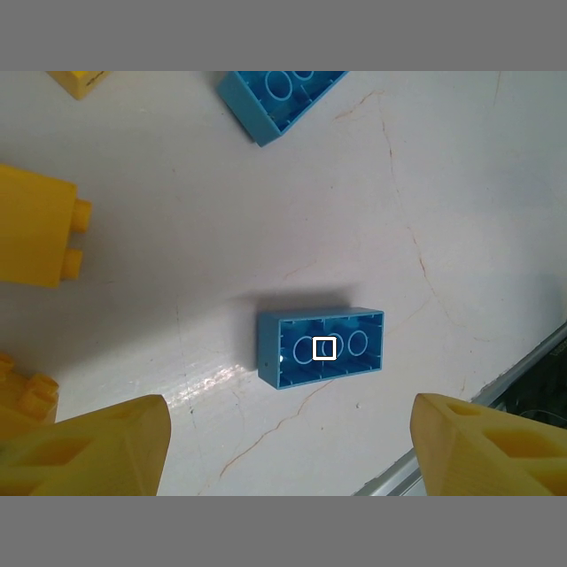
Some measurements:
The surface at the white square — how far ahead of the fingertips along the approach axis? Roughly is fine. 3 inches
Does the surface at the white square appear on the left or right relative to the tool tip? right
